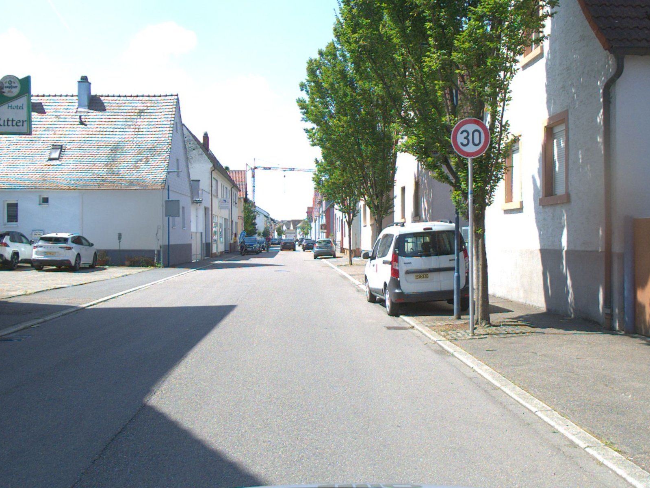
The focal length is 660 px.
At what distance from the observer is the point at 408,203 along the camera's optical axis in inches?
1076

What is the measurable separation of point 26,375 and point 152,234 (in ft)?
88.6

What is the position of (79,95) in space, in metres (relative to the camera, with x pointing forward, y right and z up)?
(37.73, -14.05, 8.10)

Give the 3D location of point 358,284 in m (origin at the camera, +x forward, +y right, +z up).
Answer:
(21.83, 1.12, -1.29)

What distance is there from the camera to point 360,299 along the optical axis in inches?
656

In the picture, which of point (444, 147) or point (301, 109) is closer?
point (444, 147)

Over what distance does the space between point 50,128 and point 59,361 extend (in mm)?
31651

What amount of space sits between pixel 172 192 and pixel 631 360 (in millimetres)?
31505

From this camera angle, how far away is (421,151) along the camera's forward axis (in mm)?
11500

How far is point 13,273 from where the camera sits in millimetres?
27032

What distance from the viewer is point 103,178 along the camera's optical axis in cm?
3471

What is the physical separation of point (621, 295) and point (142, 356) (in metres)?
7.16

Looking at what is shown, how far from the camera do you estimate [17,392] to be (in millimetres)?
6738

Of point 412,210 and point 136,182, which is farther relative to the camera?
point 136,182

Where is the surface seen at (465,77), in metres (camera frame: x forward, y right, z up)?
(9.69, 2.09, 2.35)

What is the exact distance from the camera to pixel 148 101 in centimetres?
3815

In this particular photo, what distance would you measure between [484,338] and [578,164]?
3.87 meters

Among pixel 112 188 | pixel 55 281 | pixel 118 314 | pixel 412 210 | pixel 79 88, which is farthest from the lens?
pixel 79 88

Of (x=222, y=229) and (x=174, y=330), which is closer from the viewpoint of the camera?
(x=174, y=330)

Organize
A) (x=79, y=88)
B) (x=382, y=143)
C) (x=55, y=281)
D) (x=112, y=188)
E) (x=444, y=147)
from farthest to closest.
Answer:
(x=79, y=88) > (x=112, y=188) > (x=55, y=281) > (x=382, y=143) > (x=444, y=147)

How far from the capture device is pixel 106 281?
24.1m

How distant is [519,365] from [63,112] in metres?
35.6

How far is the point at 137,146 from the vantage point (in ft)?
118
